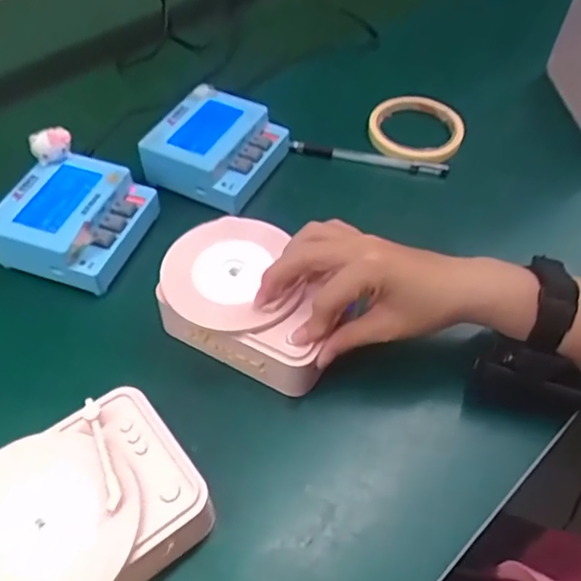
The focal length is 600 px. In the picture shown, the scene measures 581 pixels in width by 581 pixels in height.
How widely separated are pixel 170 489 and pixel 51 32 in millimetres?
734

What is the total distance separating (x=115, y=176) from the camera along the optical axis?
48.8 centimetres

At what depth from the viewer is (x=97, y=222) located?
467 millimetres

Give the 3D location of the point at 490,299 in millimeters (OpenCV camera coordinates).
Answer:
(128, 6, 381)

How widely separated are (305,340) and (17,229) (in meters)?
0.236

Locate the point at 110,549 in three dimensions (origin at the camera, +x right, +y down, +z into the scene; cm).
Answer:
(-9.4, 13.5, 31.0)

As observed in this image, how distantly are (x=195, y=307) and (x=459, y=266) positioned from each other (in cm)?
17.8

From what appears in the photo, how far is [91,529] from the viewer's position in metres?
0.316

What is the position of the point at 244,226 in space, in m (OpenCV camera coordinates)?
(-0.035, -0.049, 0.455)

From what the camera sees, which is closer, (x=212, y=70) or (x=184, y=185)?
(x=184, y=185)

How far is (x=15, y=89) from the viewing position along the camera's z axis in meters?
0.690

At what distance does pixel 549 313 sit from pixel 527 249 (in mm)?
248

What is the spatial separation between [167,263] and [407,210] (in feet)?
0.882

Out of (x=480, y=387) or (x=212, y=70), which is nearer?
(x=480, y=387)

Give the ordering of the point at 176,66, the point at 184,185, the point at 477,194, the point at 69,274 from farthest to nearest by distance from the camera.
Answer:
1. the point at 176,66
2. the point at 477,194
3. the point at 184,185
4. the point at 69,274

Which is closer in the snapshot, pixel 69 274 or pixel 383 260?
pixel 383 260

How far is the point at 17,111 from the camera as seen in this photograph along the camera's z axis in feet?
2.220

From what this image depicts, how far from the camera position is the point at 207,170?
49.5cm

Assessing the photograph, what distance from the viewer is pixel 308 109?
954 millimetres

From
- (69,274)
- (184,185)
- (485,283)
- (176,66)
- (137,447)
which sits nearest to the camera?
(137,447)

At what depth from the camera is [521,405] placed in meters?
0.405

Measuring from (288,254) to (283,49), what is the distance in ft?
1.812

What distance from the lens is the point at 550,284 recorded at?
38.3 cm
